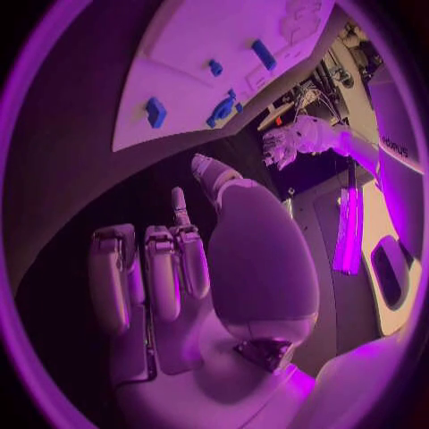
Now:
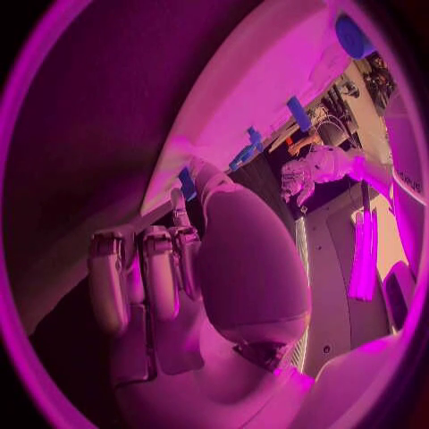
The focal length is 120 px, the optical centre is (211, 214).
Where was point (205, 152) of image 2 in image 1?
[172, 86]
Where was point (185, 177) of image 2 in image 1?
[152, 105]
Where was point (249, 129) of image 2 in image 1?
[211, 63]
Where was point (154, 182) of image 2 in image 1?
[124, 107]
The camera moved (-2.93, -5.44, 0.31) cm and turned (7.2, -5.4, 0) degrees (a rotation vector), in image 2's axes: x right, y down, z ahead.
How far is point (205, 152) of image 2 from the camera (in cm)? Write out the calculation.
Match in image 1: (172, 86)
Lens distortion: too large to triangulate
Depth by eye ≈ 12.5 cm
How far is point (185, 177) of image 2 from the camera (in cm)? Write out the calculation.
Match in image 1: (152, 105)
Lens distortion: too large to triangulate
Depth by eye ≈ 12.0 cm
